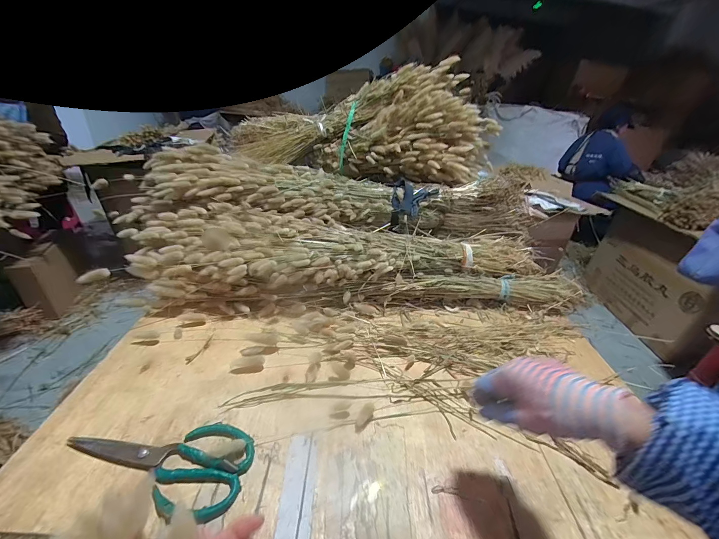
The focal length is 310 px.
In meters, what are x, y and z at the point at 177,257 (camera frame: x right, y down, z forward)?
(-0.353, -0.023, 0.606)

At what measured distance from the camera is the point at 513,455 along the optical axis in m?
0.439

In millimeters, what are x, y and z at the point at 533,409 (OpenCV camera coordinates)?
(166, 133, 297)

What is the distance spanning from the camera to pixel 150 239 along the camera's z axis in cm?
65.9

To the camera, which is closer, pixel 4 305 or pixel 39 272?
pixel 39 272

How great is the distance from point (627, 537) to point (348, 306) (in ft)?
1.659

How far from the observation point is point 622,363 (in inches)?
58.82

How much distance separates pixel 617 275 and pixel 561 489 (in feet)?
6.584

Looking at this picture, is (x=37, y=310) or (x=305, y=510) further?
(x=37, y=310)

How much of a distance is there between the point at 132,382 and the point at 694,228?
2138 mm

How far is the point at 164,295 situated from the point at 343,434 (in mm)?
429

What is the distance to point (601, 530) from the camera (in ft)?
1.220

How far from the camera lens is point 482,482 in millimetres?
406

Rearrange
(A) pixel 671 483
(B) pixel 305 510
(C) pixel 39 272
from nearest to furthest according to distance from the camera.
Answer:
(A) pixel 671 483, (B) pixel 305 510, (C) pixel 39 272

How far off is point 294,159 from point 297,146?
46mm

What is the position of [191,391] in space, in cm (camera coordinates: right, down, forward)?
(-25.6, 18.5, 47.5)

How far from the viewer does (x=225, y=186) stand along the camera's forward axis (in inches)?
29.45

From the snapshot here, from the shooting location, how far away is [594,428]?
0.266m

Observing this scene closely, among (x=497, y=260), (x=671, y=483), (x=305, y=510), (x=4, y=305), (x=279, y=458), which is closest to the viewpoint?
(x=671, y=483)

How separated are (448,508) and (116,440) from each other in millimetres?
426

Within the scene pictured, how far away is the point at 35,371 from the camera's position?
3.674 ft

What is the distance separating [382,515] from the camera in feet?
1.189

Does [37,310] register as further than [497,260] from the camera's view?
Yes
